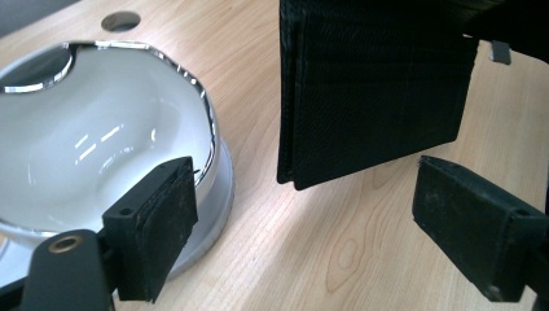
Prompt: Range to the bowl located at (97,141)?
[1] 4.1 inches [2] 2.0 inches [3] 8.6 inches
Response: [3] 8.6 inches

Prompt: Range to pixel (104,205)?
[1] 5.8 inches [2] 8.3 inches
Response: [2] 8.3 inches

Prompt: Range to pixel (161,228)?
[1] 6.0 inches [2] 1.4 inches [3] 2.9 inches [4] 0.7 inches
Response: [3] 2.9 inches

Prompt: Range to pixel (446,218)?
[1] 3.2 inches [2] 1.9 inches [3] 5.3 inches [4] 1.1 inches
Response: [1] 3.2 inches

